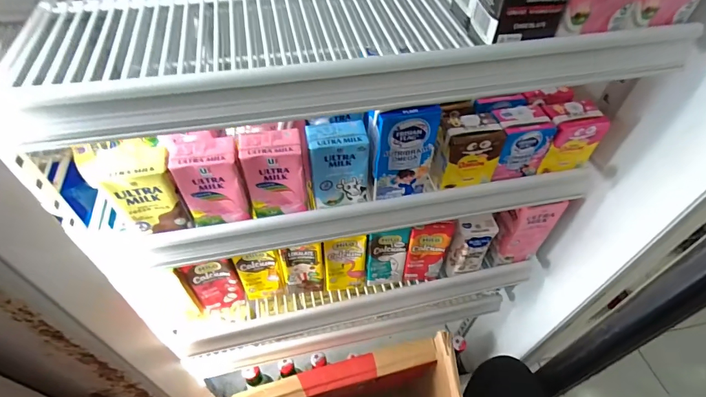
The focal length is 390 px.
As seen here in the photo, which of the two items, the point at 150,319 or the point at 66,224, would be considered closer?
the point at 66,224

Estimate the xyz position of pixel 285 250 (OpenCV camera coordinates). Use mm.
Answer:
(-77, 59, 440)

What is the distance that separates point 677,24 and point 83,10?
475 mm

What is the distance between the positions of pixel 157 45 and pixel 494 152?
0.298m

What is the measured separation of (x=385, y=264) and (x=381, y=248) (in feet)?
0.118

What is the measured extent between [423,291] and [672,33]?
0.385 meters

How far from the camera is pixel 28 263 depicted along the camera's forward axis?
0.708ft

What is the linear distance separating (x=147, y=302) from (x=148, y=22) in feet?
1.357

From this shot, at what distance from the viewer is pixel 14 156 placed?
0.287 metres

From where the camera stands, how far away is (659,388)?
1.048 meters

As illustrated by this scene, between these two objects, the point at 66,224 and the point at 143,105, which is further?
the point at 66,224

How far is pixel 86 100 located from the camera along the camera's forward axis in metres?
0.245

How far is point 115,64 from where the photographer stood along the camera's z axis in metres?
0.277

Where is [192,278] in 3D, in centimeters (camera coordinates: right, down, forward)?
(-17.9, 8.9, 43.1)

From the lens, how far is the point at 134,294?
1.801ft

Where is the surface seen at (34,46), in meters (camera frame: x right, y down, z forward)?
(-0.239, -0.114, 0.290)

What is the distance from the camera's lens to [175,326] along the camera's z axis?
61.4 cm

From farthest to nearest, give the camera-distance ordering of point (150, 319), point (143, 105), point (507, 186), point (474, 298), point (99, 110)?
point (474, 298) > point (150, 319) > point (507, 186) > point (143, 105) > point (99, 110)

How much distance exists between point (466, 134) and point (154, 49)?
264 mm

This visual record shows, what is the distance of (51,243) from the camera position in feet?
0.778

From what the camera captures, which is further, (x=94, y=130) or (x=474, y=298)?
(x=474, y=298)

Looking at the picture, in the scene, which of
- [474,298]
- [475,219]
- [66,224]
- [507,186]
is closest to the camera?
[66,224]

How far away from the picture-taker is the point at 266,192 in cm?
33.8
